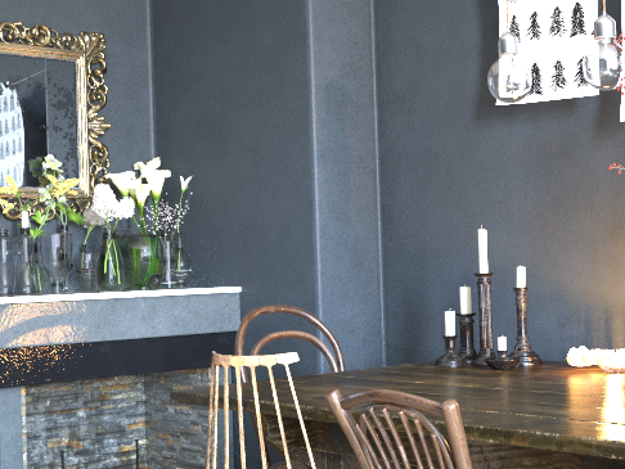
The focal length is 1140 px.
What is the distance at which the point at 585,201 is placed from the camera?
3475 millimetres

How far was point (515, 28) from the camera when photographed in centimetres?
357

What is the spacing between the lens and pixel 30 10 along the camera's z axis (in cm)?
462

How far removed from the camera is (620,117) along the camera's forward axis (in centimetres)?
322

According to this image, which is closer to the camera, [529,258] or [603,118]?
[603,118]

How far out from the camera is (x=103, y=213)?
4383mm

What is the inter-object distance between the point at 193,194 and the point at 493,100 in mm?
1447

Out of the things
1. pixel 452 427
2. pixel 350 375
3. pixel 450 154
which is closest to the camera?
pixel 452 427

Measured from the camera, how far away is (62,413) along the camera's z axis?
458cm

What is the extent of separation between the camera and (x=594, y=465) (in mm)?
2215

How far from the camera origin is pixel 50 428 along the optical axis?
4.55 m

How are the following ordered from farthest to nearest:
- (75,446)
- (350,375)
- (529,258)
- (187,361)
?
(75,446), (187,361), (529,258), (350,375)

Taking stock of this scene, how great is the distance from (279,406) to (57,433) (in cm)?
219

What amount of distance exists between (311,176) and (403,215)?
0.36 m

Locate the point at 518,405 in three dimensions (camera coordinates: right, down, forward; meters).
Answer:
(0.44, 0.36, 2.39)

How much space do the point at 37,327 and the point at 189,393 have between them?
3.88 ft

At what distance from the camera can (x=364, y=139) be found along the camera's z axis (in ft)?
13.8

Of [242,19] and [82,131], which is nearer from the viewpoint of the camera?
[242,19]

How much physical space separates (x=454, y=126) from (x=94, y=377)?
154cm

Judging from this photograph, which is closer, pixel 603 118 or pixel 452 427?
pixel 452 427

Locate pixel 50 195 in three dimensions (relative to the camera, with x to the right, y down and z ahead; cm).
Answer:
(-102, -15, 456)

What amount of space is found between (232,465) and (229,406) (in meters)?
1.73

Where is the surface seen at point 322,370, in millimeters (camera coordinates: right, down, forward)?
(36, 483, 4045)
